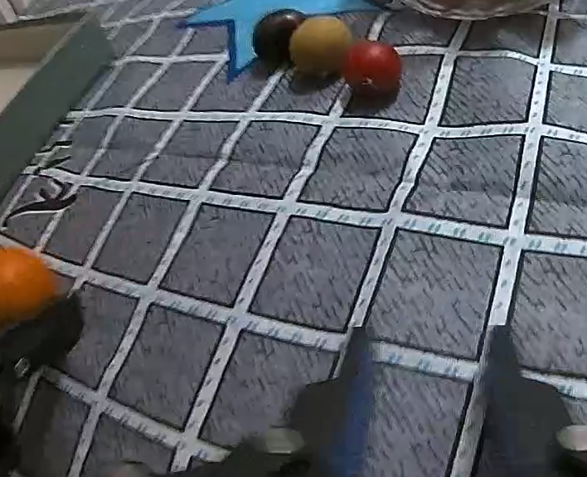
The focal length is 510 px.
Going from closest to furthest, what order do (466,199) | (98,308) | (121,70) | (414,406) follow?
1. (414,406)
2. (466,199)
3. (98,308)
4. (121,70)

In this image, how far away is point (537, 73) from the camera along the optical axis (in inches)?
6.89

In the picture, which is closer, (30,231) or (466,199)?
(466,199)

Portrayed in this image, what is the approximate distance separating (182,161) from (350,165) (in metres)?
0.076

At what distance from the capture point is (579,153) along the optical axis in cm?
14.7

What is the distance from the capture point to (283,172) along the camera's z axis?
189 mm

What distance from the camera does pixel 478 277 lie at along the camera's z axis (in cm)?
14.0

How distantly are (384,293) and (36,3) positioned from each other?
1.648 ft

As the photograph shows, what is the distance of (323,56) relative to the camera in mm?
202

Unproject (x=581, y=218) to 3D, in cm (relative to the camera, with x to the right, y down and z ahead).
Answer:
(8.7, -0.6, 13.7)

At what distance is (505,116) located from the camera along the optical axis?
0.166 metres

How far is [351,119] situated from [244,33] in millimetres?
103

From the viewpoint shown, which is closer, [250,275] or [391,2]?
[250,275]

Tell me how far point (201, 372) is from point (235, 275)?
0.035 meters

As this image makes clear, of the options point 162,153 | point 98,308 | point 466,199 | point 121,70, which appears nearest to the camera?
point 466,199

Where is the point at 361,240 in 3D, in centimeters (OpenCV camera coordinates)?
(2.1, 0.1, 16.1)

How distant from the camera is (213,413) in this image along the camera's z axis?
0.479ft

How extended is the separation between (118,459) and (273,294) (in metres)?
0.076

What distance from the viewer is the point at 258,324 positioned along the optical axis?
6.20 inches

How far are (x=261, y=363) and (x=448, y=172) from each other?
0.286 feet

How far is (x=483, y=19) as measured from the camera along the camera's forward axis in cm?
20.2

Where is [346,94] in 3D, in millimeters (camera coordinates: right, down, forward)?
(21, -59, 203)

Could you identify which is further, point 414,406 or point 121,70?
point 121,70
